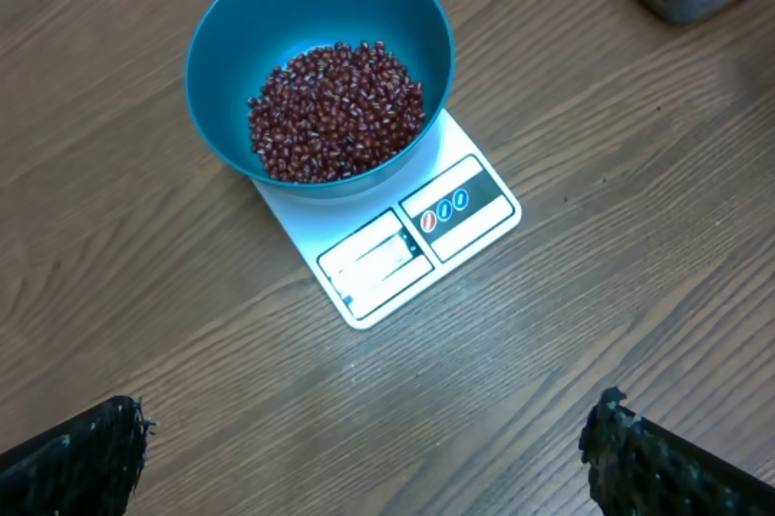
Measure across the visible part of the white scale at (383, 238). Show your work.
True span ≈ 15.3 cm
Edge pixels: (304, 260), (475, 146)
Apparent span = √((475 - 304)² + (260 - 146)²) = 206 px
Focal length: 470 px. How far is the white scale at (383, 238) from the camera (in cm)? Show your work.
Depth = focal length · true span / apparent span = 470 · 15.3 / 206 = 34.9 cm
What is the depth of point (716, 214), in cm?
34.2
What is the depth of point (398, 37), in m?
0.339
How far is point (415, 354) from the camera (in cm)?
33.8
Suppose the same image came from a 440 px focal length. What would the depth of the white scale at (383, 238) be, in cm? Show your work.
Depth = focal length · true span / apparent span = 440 · 15.3 / 206 = 32.7 cm
